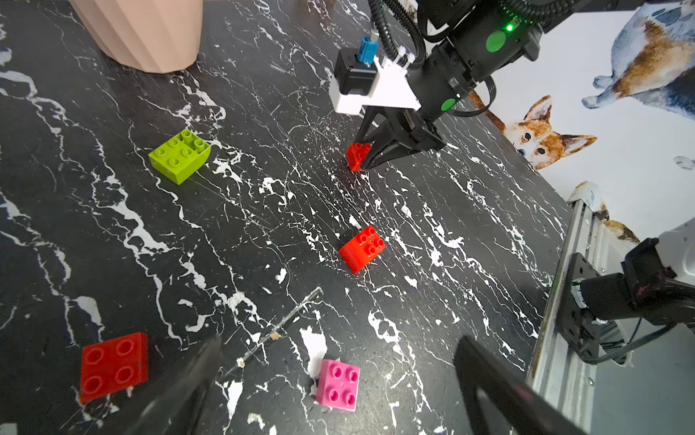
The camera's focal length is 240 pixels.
Q: How much distance lies between the lime green brick at pixel (179,157) and the pink brick at pixel (338,381), point to point? (Unit: millimeters) Reply in plain English.
A: The straight-line distance between the lime green brick at pixel (179,157) and the pink brick at pixel (338,381) is 251 mm.
Q: Width across the pink brick at pixel (338,381), please. (Unit: millimeters) Reply in plain English.
A: Measured across, the pink brick at pixel (338,381) comes to 35 mm.
